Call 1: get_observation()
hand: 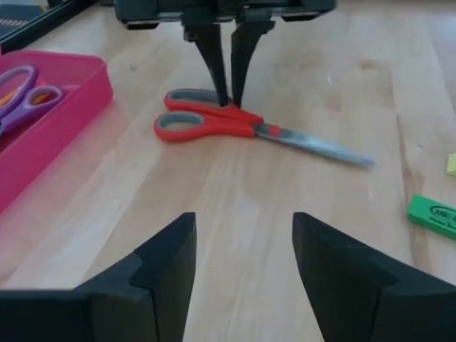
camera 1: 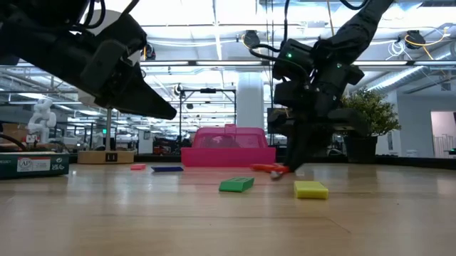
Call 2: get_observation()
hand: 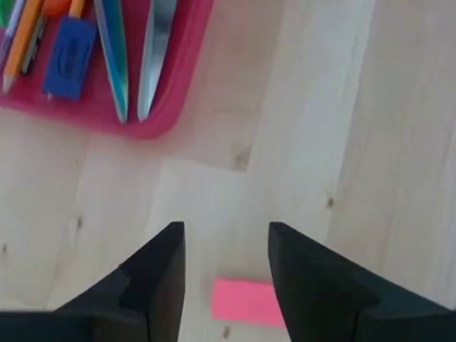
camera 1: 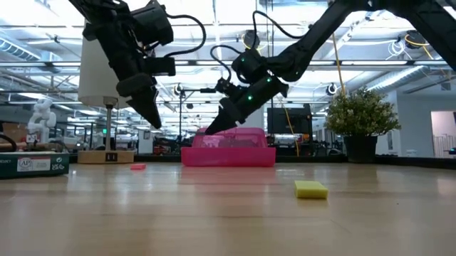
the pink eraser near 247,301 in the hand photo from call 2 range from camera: 18 centimetres.
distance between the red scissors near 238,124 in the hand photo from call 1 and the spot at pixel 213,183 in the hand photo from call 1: 7 centimetres.
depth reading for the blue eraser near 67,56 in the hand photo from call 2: 20 centimetres.
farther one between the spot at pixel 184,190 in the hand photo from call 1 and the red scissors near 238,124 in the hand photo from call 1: The red scissors near 238,124 in the hand photo from call 1.
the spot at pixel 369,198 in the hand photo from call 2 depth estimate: 18 centimetres.
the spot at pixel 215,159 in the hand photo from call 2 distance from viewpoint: 19 centimetres.
